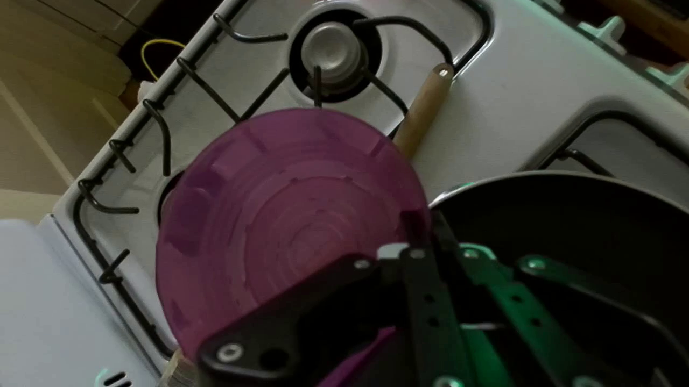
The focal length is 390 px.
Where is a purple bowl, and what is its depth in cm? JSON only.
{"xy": [301, 215], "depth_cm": 19.1}
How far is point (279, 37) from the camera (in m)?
0.383
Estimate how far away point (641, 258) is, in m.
0.251
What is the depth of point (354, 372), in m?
0.084
